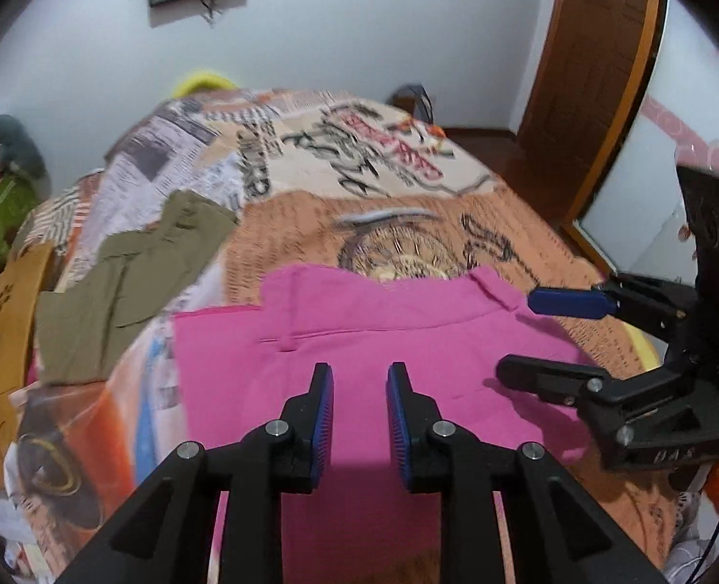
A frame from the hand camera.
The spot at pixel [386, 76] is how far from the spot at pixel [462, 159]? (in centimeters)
127.4 cm
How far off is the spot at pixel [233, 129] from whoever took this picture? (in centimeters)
45.3 cm
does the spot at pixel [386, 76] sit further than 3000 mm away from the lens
nope
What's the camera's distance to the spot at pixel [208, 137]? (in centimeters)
41.9 cm
